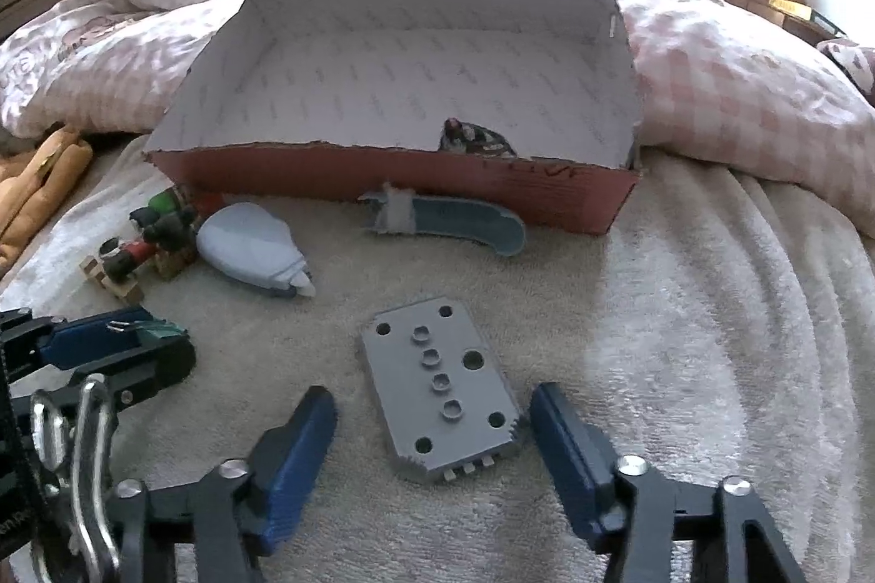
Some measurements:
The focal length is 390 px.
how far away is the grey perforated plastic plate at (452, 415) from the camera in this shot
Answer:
11.1 centimeters.
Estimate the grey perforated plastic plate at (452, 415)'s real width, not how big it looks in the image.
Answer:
4.0 centimeters.
